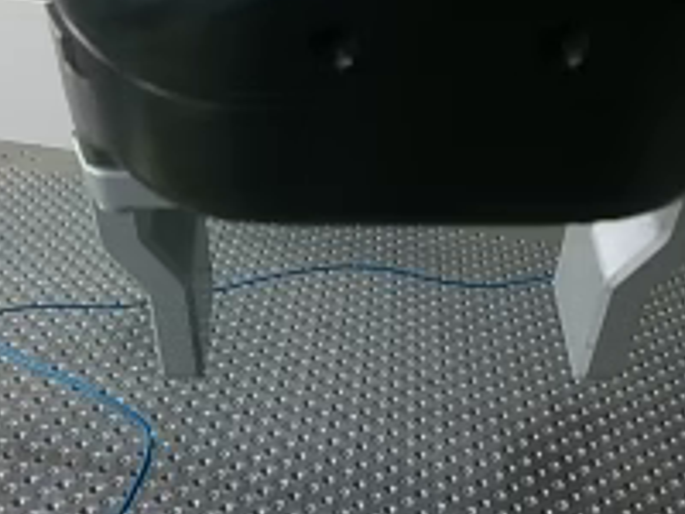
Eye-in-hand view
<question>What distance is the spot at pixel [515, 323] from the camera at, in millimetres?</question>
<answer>869 mm</answer>
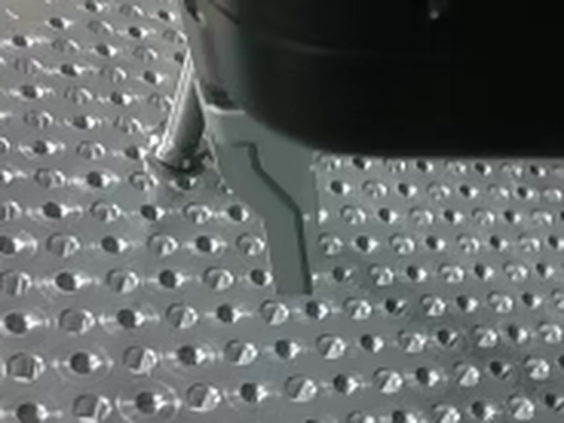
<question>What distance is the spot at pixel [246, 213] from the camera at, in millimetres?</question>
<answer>312 mm</answer>
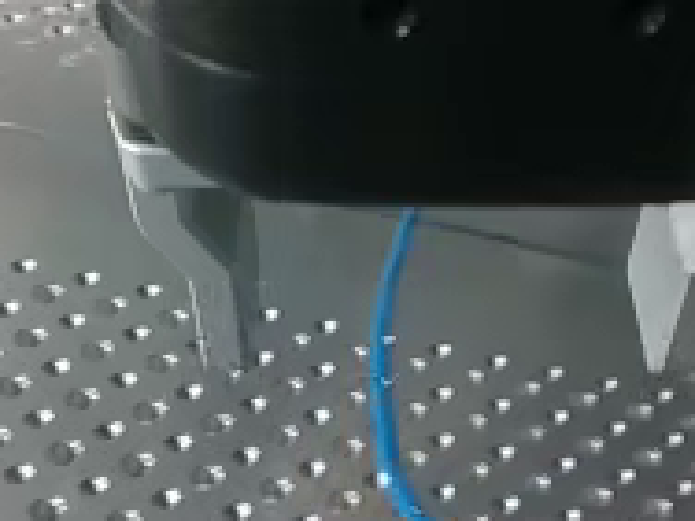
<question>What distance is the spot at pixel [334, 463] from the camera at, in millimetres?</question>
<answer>333 mm</answer>
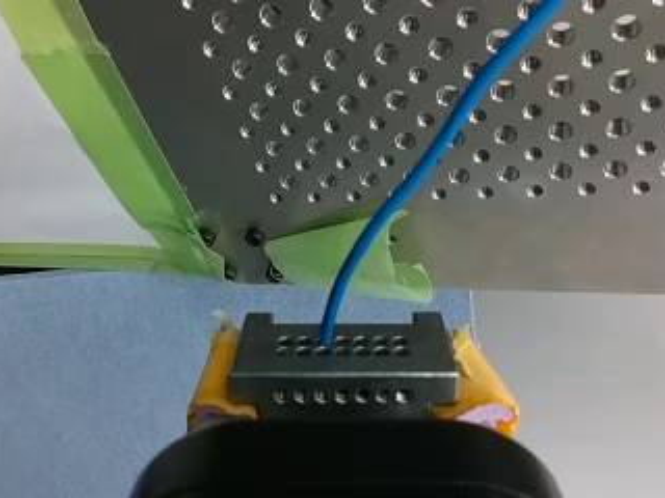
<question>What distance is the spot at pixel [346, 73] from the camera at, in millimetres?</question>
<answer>248 mm</answer>
